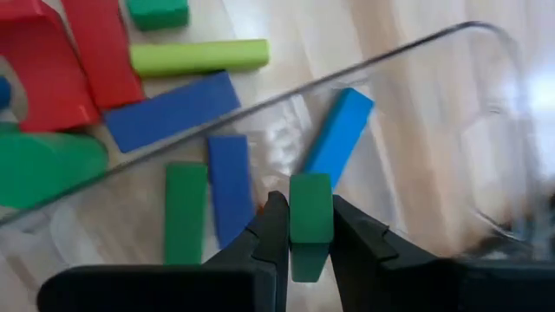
Which horizontal direction should the green bar at (165,60) be moved so that it is in the centre of the image, not off to one side?
A: left B: right
B

How far should the green bar at (165,60) move left/right, up/down and forward/back, in the camera's frame, to reach where the small green block at (157,14) is?
A: 0.2 cm to the left / 2.2 cm down / 0.6 cm back B: 0.2 cm to the left / 2.2 cm up / 0.6 cm back
B

left or right: which way should the red bar at (93,16) move to be centred horizontally in the shot?
A: right B: left
A

